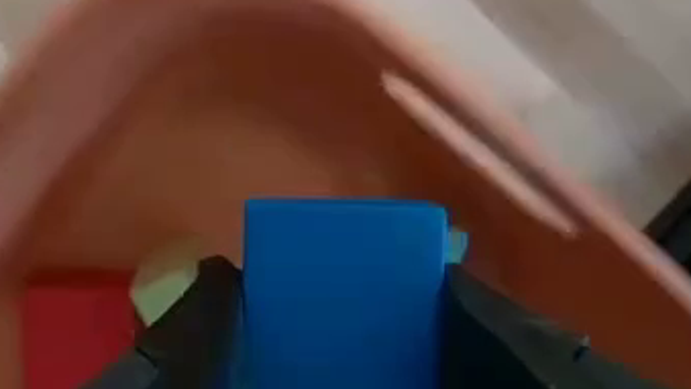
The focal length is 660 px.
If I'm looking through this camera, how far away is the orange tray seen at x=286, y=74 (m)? 0.174
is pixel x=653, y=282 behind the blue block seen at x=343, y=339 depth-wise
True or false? true
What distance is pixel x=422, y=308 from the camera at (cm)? 9.5
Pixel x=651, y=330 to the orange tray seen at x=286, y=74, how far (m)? 0.102
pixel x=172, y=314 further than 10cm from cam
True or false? false
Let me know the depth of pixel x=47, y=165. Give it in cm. 16.7
